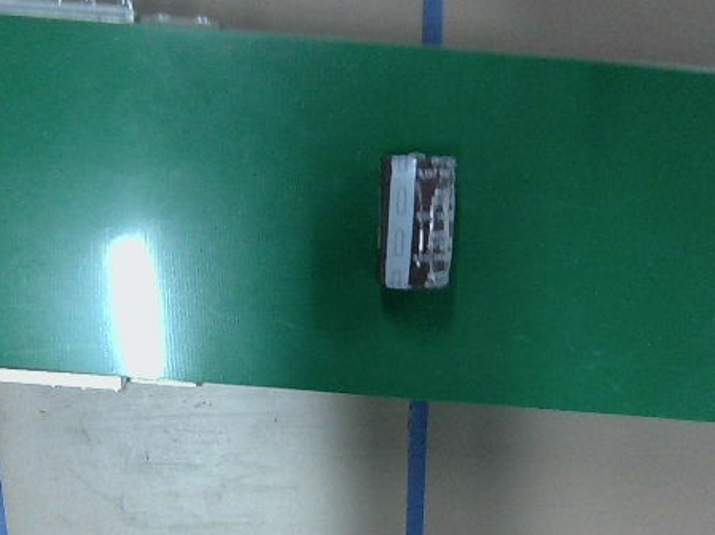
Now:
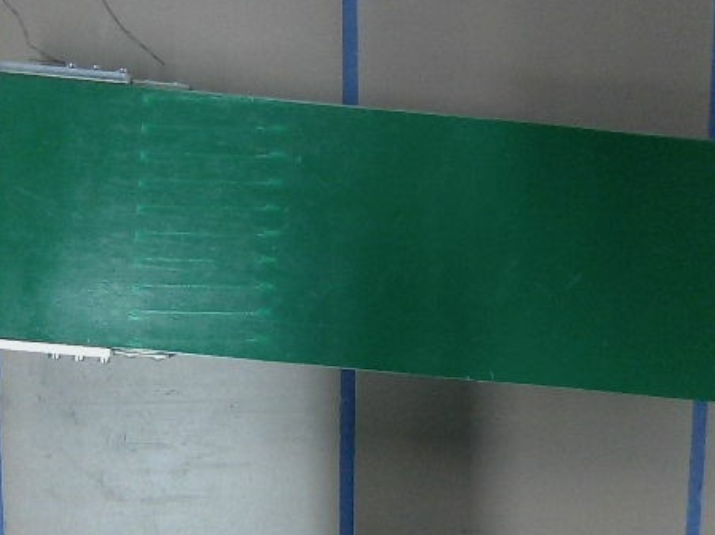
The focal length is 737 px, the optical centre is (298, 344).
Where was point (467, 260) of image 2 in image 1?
[593, 259]
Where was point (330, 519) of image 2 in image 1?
out of view
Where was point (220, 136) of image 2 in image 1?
[261, 92]
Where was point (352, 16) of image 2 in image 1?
out of view
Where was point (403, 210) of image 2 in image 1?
[510, 193]
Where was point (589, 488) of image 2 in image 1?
[709, 512]
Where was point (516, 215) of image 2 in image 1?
[664, 197]
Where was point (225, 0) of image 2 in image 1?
out of view
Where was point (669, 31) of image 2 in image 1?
out of view
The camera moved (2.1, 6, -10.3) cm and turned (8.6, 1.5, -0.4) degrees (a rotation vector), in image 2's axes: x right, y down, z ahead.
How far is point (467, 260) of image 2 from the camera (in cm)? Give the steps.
In image 1: (593, 259)
Lens distortion: small
With the camera's turn undone = (593, 259) rotated by (-8.6, -1.5, 0.4) degrees = (569, 372)
Disparity in y = 372 − 260 = 112 px
Pixels from centre = 372 − 344 = 28 px
Depth = (focal length × move down − pixels from centre × move ahead) / disparity = (737 × 6 − 28 × (-10.3)) / 112 = (4422 − (-288.4)) / 112 = 4710.4 / 112 = 42.1 cm
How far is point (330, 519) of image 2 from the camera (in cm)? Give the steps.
In image 1: out of view, so can't triangulate
Depth by eye ≈ 50.8 cm
